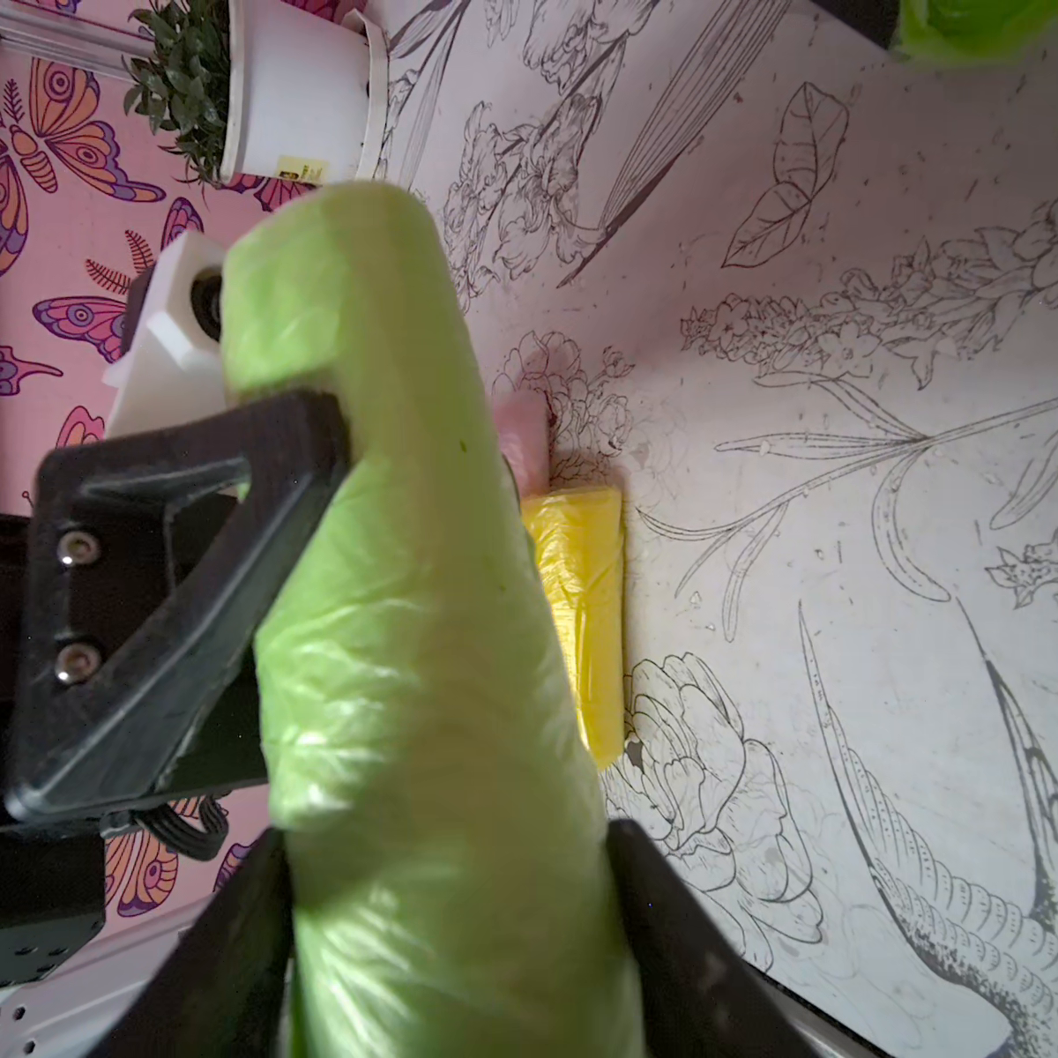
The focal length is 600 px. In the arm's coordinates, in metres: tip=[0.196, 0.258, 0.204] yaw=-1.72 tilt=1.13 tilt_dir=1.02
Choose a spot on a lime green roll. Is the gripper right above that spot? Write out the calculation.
Lime green roll: at (437, 806)
Spot straight below the gripper: (1022, 666)
Offset right in the picture ≈ 0.013 m, ignoring height (the point only appears left of the landing spot because of the viewpoint)
Offset up in the picture ≈ 0.017 m, ignoring height (the point only appears below the landing spot because of the viewpoint)
Picture right, in the arm's axes = (cos(yaw), sin(yaw)) = (cos(-1.72), sin(-1.72)) = (-0.149, -0.989)
Picture up, in the arm's axes = (-sin(yaw), cos(yaw)) = (0.989, -0.149)
Move = offset right × picture right + offset up × picture up = 0.013 × (-0.149, -0.989) + 0.017 × (0.989, -0.149) = (0.015, -0.015) m
Target = tip + move = (0.196, 0.258) + (0.015, -0.015) = (0.211, 0.243) m
Length of the move = √(0.015² + (-0.015)²) = 0.021 m
Lined up (within 0.02 m)? 0.021 ≥ 0.02, so no
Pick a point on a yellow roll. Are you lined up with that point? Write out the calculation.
Yellow roll: at (572, 519)
Spot straight below the gripper: (1022, 666)
Offset right in the picture ≈ -0.167 m
Offset up in the picture ≈ 0.029 m
Picture right, in the arm's axes = (cos(yaw), sin(yaw)) = (cos(-1.72), sin(-1.72)) = (-0.149, -0.989)
Picture up, in the arm's axes = (-sin(yaw), cos(yaw)) = (0.989, -0.149)
Move = offset right × picture right + offset up × picture up = -0.167 × (-0.149, -0.989) + 0.029 × (0.989, -0.149) = (0.054, 0.161) m
Target = tip + move = (0.196, 0.258) + (0.054, 0.161) = (0.250, 0.419) m
Length of the move = √(0.054² + 0.161²) = 0.170 m
Lined up (within 0.02 m)? 0.170 ≥ 0.02, so no
